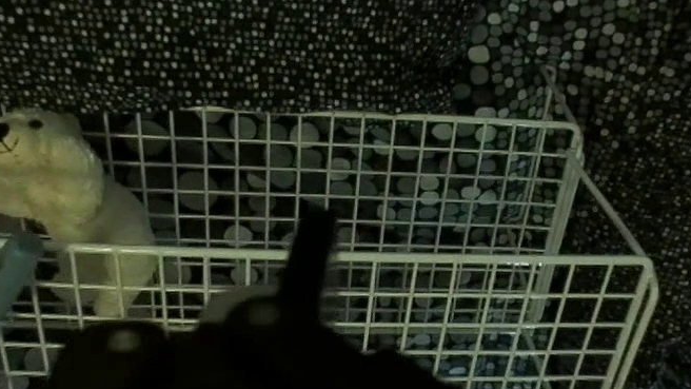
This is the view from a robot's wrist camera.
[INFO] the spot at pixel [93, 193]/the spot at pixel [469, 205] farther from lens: spot at pixel [469, 205]
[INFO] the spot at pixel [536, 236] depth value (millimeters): 765
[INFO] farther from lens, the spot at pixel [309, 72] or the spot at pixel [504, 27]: spot at pixel [504, 27]
